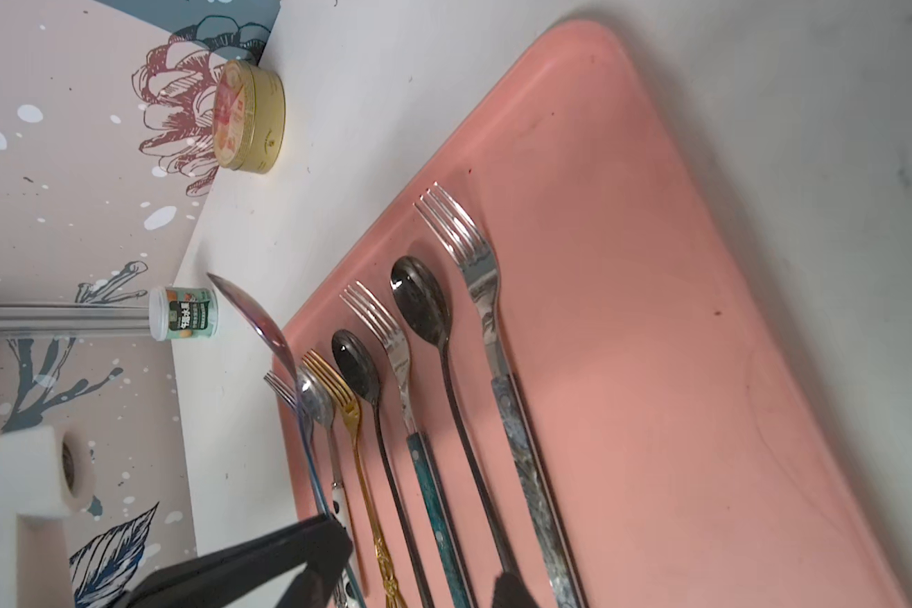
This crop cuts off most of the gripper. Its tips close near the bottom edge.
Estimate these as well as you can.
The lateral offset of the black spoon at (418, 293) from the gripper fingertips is 0.7 centimetres right.
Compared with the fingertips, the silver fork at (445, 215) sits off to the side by 2.4 centimetres right.
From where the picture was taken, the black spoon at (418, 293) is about 27.6 centimetres away.
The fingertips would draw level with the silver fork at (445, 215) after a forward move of 21.9 centimetres.
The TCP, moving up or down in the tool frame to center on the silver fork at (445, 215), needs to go 2.0 centimetres up.
